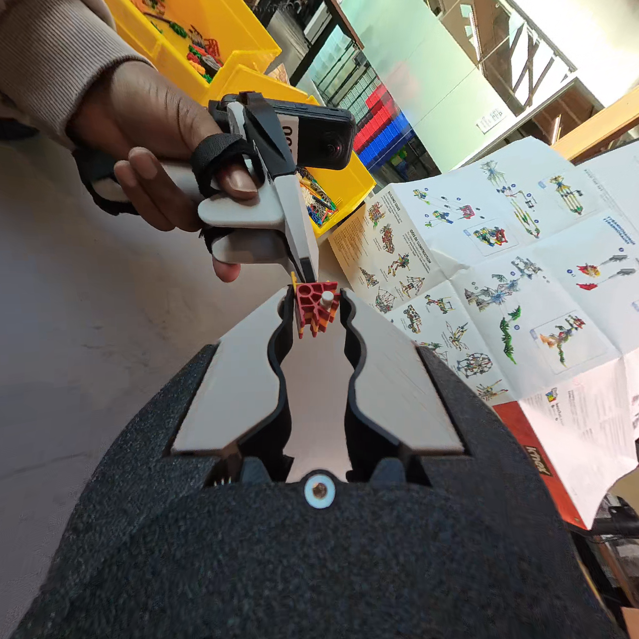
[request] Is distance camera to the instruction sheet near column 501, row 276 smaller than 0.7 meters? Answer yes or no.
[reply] Yes
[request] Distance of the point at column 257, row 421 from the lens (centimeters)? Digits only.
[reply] 6.9
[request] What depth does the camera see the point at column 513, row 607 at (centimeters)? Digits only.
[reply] 3.9
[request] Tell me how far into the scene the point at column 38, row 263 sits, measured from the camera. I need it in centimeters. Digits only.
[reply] 17.5
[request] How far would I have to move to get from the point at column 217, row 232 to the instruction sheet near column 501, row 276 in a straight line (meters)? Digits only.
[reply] 0.390
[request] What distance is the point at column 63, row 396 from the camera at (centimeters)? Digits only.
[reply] 15.4
